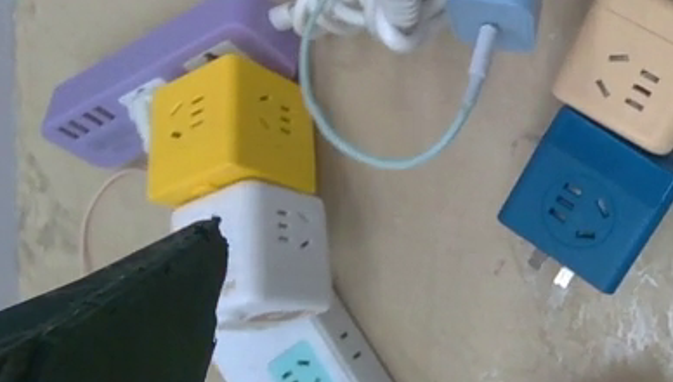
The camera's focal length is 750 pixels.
**Question:** Distance of pixel (545, 151) from the lens? Reply in plain English.
**Answer:** Approximately 0.30m.

**Question:** Compute the depth of pixel (439, 358) in camera coordinates. Reply in plain English.
**Answer:** It's 0.42m away.

**Question:** Tell me the distance from the viewpoint to pixel (248, 7). Reply in plain English.
**Answer:** Close to 0.39m.

**Question:** Camera-to-pixel (516, 367) range? Reply in plain English.
**Answer:** 0.39m.

